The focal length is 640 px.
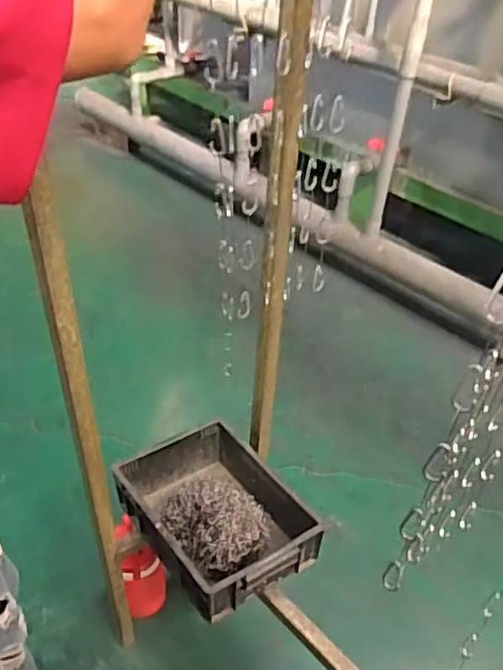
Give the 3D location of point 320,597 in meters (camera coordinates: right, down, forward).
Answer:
(0.172, 0.657, 1.474)

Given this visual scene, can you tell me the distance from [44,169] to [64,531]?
1055mm

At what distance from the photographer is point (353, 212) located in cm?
285.7

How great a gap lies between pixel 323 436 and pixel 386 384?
32.0 centimetres

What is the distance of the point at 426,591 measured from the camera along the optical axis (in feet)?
4.887

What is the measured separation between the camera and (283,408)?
1998 mm

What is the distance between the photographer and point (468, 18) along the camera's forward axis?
2.427 m

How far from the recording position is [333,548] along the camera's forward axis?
1539 mm

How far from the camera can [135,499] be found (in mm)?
1111

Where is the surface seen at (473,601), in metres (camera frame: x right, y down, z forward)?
(0.549, 0.664, 1.470)

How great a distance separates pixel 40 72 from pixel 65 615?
1294 mm

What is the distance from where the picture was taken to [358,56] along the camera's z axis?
2.607 meters

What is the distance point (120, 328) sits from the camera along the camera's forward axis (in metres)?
2.635

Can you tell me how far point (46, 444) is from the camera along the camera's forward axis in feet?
6.112

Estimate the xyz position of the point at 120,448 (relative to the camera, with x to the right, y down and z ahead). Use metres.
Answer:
(-0.398, 0.361, 1.897)

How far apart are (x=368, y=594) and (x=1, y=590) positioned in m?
1.008
